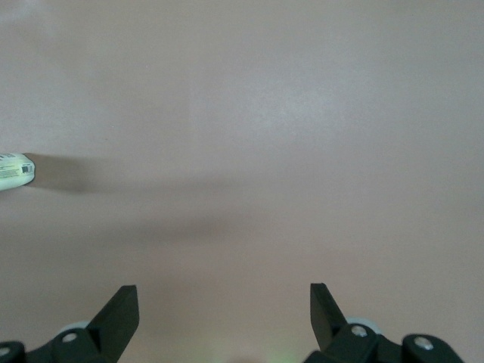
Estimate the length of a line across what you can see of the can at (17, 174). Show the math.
True span ≈ 7.0 cm
Opposite edges: (17, 153), (17, 186)
Span in pixels = 186 - 153 = 33 px
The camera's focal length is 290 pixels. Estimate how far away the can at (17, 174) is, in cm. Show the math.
Distance = focal length × true span / span in pixels = 290 × 7.0 / 33 = 61.5 cm
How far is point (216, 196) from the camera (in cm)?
65.6
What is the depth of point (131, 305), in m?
0.141
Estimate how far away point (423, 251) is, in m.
0.669
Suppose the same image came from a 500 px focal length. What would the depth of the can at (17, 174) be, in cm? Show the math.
Distance = focal length × true span / span in pixels = 500 × 7.0 / 33 = 106.1 cm
